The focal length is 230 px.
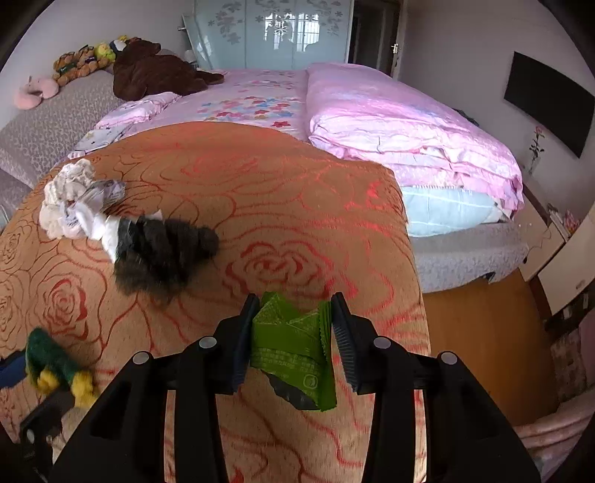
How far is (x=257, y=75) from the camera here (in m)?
1.422

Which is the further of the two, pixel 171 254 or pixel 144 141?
pixel 144 141

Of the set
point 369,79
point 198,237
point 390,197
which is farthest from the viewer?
point 369,79

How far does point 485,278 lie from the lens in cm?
82.2

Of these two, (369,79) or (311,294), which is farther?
(369,79)

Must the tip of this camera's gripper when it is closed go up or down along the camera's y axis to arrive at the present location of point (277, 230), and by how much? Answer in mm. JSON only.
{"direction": "up", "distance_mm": 47}

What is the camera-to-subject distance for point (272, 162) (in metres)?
0.230

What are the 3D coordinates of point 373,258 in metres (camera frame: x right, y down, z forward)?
(0.055, 0.010, 0.156)

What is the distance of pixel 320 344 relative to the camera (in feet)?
0.305

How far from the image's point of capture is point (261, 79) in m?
1.253

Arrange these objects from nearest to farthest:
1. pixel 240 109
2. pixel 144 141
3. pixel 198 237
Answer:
pixel 198 237, pixel 144 141, pixel 240 109

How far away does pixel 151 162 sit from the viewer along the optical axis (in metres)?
0.229

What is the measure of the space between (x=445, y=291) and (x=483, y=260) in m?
0.224

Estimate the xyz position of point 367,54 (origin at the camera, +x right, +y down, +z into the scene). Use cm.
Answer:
(108.9, -287.5, 243.4)

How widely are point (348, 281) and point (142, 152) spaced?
315 mm

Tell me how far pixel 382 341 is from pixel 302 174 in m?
0.178

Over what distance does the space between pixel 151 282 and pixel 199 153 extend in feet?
0.654

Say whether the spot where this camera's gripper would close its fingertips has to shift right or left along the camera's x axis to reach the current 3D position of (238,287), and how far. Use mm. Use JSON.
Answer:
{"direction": "left", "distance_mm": 36}

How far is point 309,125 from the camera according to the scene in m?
0.505

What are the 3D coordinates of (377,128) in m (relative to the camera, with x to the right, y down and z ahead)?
(0.193, -0.276, 0.468)

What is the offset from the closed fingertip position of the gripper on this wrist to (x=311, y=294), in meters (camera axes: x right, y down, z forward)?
(0.009, -0.007, 0.007)

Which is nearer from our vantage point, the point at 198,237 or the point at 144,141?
the point at 198,237

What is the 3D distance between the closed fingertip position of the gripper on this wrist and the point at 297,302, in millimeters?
4

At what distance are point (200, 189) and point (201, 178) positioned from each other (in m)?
0.020

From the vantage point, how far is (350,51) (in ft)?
7.893

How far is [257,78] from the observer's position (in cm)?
130.2

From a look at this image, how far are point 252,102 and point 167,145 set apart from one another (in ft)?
2.321
